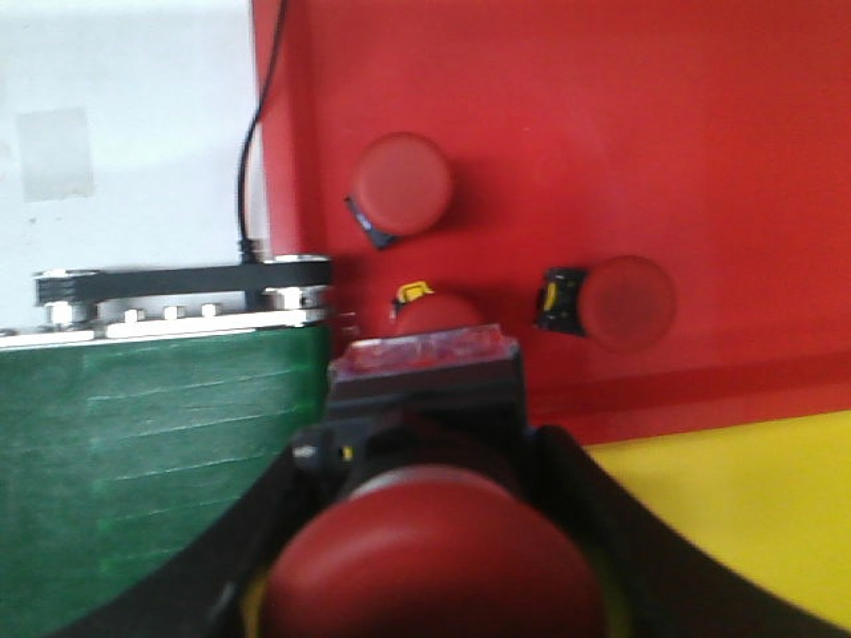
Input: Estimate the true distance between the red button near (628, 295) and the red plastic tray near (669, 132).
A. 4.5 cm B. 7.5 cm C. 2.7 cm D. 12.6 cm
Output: D
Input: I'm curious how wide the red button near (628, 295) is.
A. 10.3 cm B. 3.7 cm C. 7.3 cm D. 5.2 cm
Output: B
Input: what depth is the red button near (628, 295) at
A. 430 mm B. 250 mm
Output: B
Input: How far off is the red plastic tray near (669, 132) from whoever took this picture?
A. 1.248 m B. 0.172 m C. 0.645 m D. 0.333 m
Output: D
